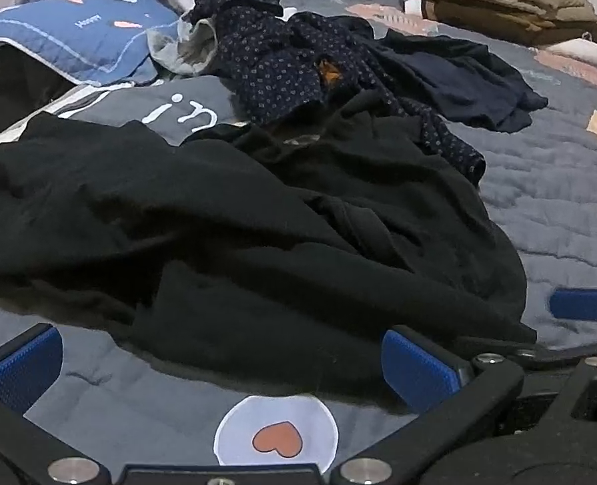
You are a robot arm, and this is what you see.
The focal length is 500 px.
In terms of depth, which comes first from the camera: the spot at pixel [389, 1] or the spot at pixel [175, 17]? The spot at pixel [175, 17].
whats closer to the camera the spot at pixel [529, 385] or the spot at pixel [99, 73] The spot at pixel [529, 385].
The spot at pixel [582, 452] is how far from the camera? Approx. 0.060 m.
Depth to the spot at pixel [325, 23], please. Approx. 0.699 m.
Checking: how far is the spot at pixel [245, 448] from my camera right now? Approx. 0.262 m.
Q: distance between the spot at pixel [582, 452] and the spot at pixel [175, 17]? Approx. 1.026 m.
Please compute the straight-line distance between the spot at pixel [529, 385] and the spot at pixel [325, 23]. Approx. 0.702 m.
